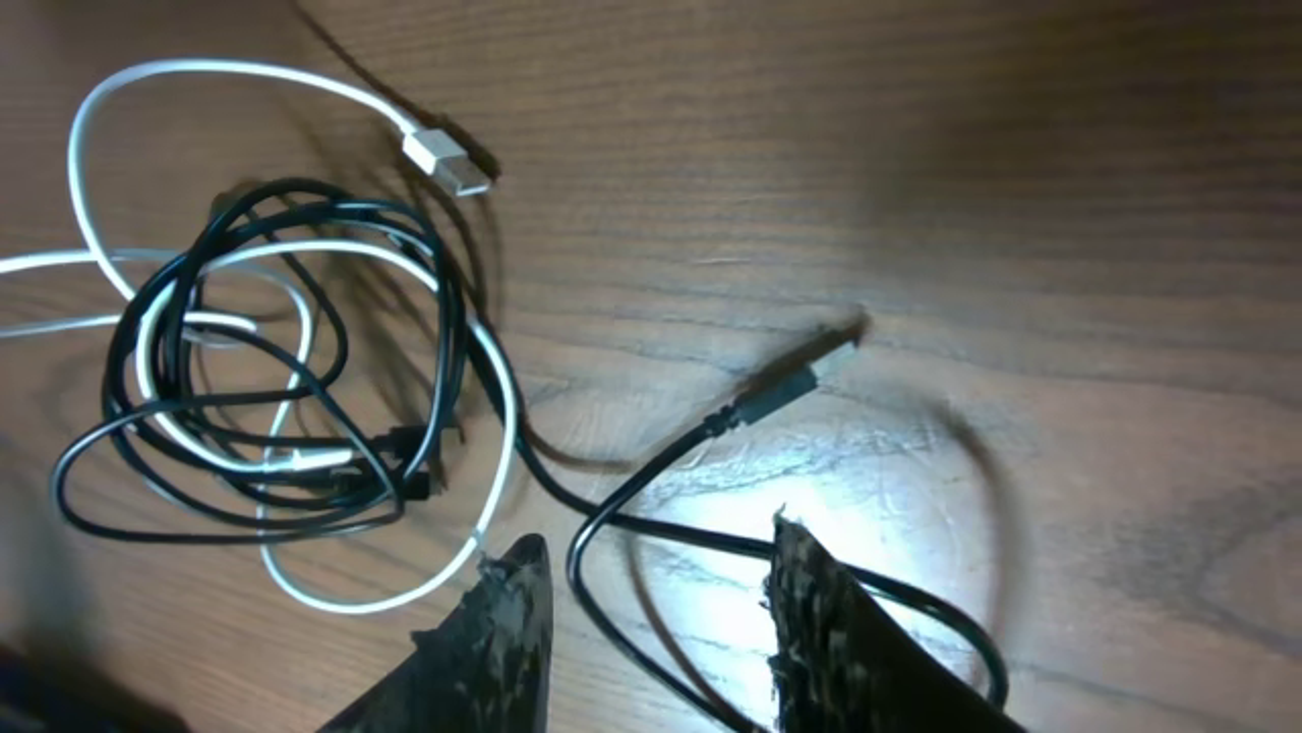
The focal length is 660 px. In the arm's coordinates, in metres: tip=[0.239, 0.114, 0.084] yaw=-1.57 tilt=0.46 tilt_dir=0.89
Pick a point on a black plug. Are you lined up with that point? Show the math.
Black plug: at (784, 391)
Where the gripper would land: (771, 446)
Gap right in the picture ≈ 0.004 m
Gap up in the picture ≈ 0.016 m
Picture right, in the arm's axes = (cos(yaw), sin(yaw)) = (cos(-1.57), sin(-1.57)) = (0.001, -1.000)
Picture up, in the arm's axes = (-sin(yaw), cos(yaw)) = (1.000, 0.001)
Move = gap right × picture right + gap up × picture up = 0.004 × (0.001, -1.000) + 0.016 × (1.000, 0.001) = (0.016, -0.004) m
Target = tip + move = (0.239, 0.114) + (0.016, -0.004) = (0.255, 0.110) m
Distance to move = √(0.016² + (-0.004)²) = 0.016 m
Lined up (within 0.02 m)? 0.016 < 0.02, so yes
